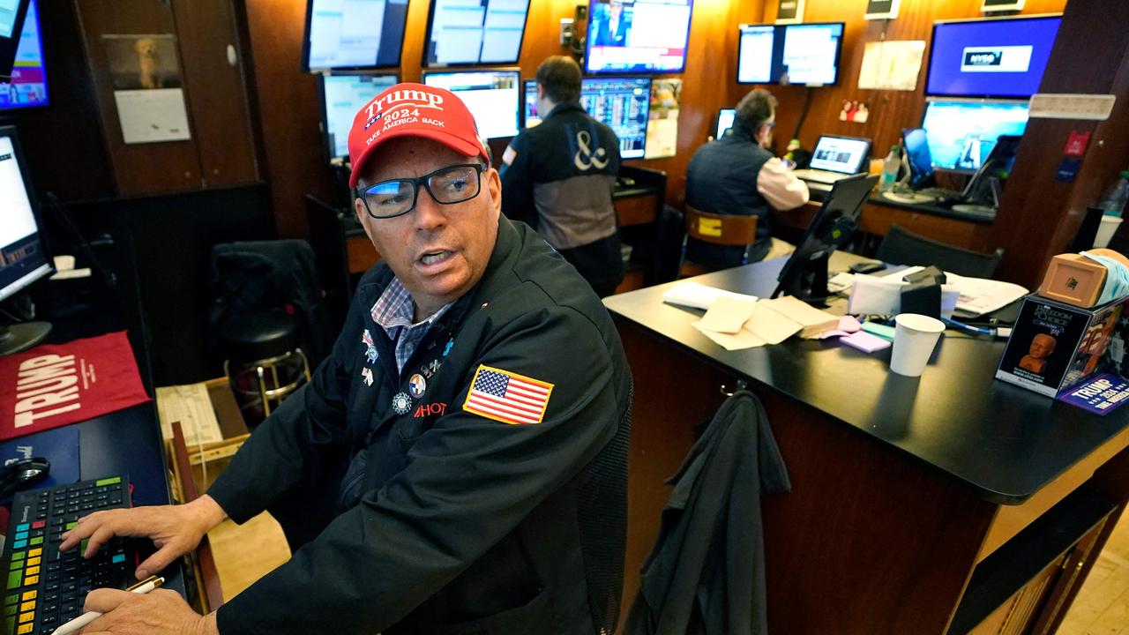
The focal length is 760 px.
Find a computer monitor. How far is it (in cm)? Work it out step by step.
Position in the image: (990, 56)
Opposite edges: (928, 69), (1053, 44)
Apparent size = √((1053 - 928)² + (69 - 44)²) = 127 px
Real size ≈ 44.9 cm
Distance = focal length × real size / apparent size = 760 × 44.9 / 127 = 268.7 cm
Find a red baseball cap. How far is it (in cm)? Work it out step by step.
Position in the image: (412, 123)
Opposite edges: (349, 130), (473, 116)
Apparent size = √((473 - 349)² + (130 - 116)²) = 125 px
Real size ≈ 15.8 cm
Distance = focal length × real size / apparent size = 760 × 15.8 / 125 = 96.1 cm
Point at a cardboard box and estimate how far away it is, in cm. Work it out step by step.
Position in the image: (1057, 344)
Opposite edges: (996, 377), (1125, 301)
Apparent size = √((1125 - 996)² + (377 - 301)²) = 150 px
Real size ≈ 23.9 cm
Distance = focal length × real size / apparent size = 760 × 23.9 / 150 = 121.1 cm
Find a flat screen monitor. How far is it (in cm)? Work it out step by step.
Position in the image: (608, 108)
Opposite edges: (524, 92), (647, 115)
Apparent size = √((647 - 524)² + (115 - 92)²) = 125 px
Real size ≈ 53.2 cm
Distance = focal length × real size / apparent size = 760 × 53.2 / 125 = 323.5 cm
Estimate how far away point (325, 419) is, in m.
1.193
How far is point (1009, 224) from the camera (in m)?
2.151
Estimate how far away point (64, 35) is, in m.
2.030
